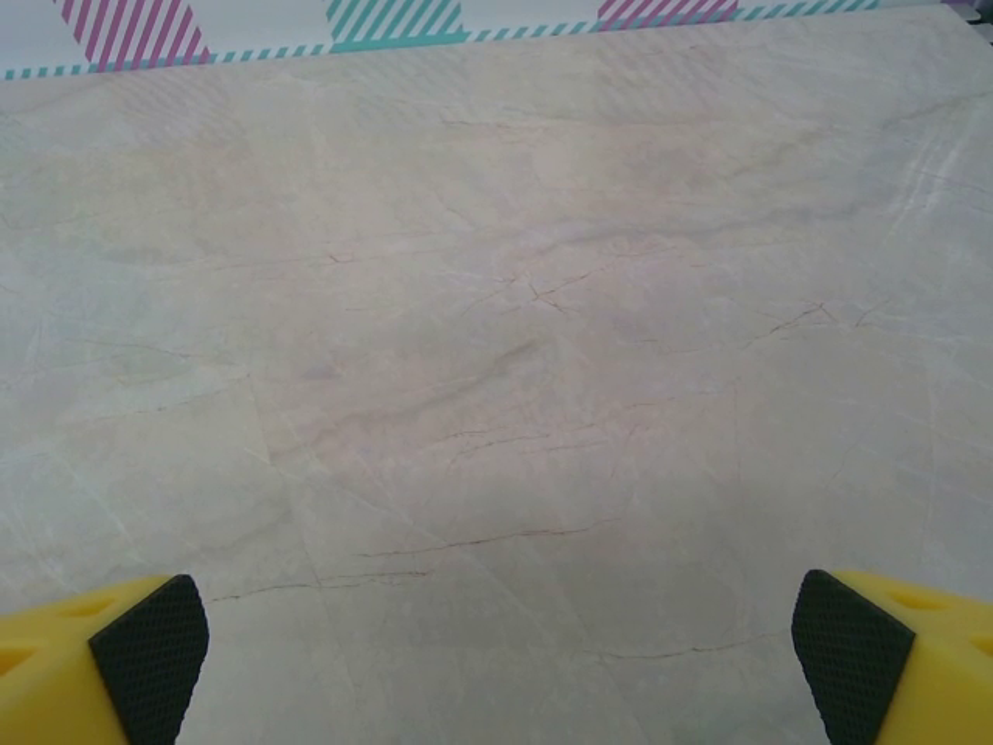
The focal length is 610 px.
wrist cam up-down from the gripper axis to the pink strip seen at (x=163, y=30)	0.100 metres up
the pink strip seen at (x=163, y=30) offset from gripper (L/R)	0.212 metres to the left
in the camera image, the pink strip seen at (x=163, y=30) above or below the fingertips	above
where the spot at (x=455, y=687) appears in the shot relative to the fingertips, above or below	below
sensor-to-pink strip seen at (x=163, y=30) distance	0.387 metres
